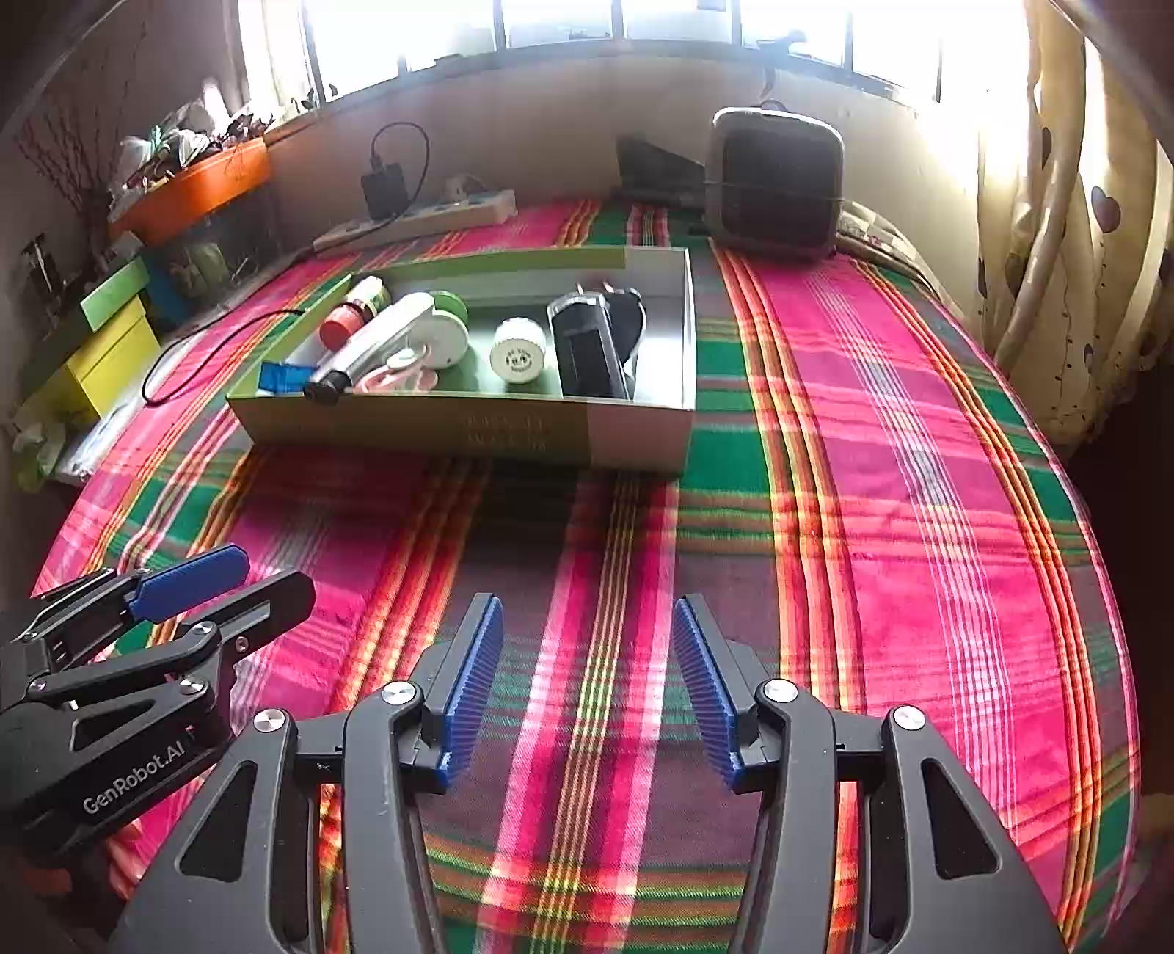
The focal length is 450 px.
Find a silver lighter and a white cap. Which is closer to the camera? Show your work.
Silver lighter: at (370, 348), depth ≈ 17.8 cm
White cap: at (517, 358), depth ≈ 20.9 cm
Depths: 17.8 < 20.9
Closer: silver lighter
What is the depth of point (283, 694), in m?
0.12
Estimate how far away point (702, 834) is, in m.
0.10
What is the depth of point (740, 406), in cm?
20.3
